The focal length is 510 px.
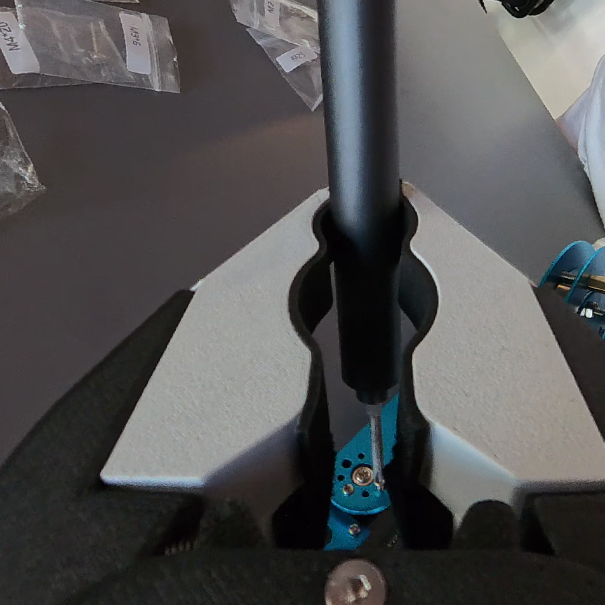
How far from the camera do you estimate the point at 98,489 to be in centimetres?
7.1

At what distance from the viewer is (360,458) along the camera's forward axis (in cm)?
19.6

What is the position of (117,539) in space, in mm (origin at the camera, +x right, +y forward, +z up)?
(-20, 66, -26)

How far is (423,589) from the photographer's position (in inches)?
2.10

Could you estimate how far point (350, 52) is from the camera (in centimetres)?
9.5

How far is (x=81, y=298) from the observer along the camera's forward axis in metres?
0.20

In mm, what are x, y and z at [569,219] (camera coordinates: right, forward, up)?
(201, 352, 64)

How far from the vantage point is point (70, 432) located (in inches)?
3.08

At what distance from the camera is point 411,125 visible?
30.9 cm

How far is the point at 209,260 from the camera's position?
0.22 m

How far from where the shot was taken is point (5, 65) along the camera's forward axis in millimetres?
210
